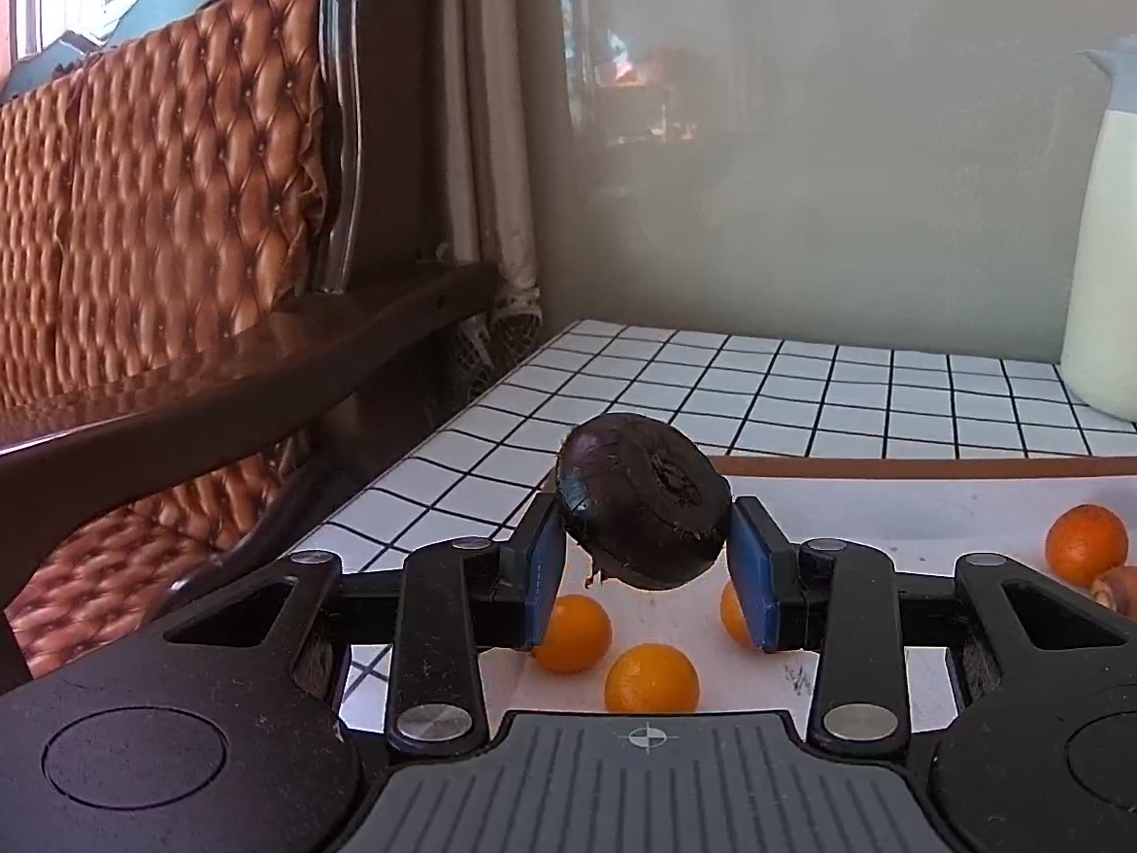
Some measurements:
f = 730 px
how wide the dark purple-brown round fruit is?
That'd be about 3.9 centimetres.
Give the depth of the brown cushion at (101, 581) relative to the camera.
Its depth is about 51.0 centimetres.
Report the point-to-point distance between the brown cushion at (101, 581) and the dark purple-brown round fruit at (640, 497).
approx 66.0 centimetres
